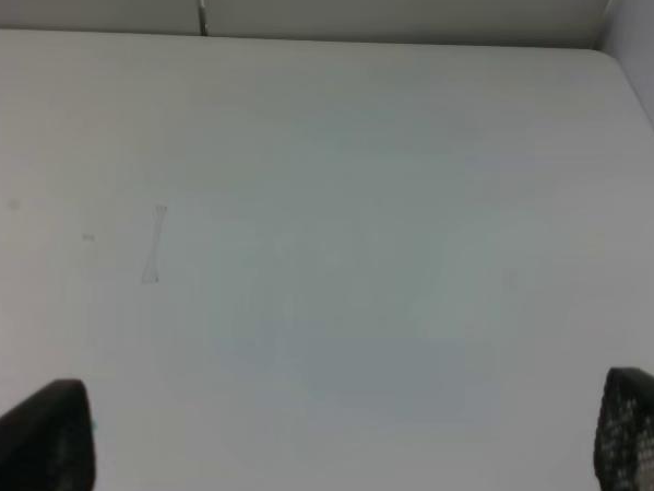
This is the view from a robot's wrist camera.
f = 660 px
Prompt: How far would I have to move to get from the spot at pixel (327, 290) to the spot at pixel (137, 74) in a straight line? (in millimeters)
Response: 295 mm

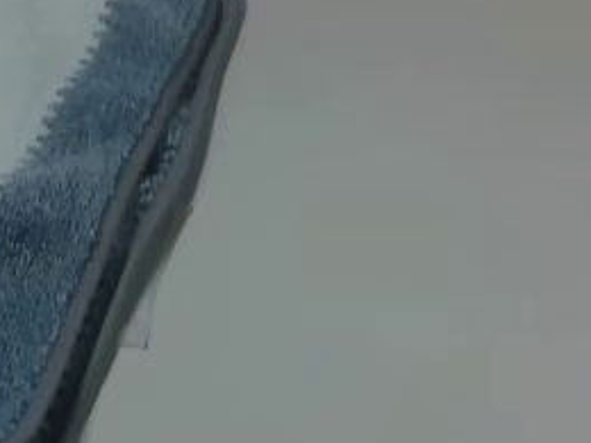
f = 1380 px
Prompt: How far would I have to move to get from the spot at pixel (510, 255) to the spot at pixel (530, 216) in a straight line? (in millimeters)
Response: 24 mm

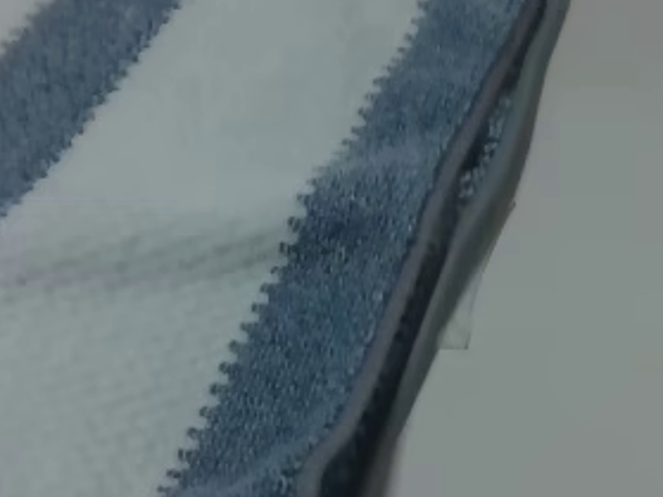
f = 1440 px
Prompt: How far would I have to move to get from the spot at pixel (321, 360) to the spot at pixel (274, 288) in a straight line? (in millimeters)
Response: 33 mm

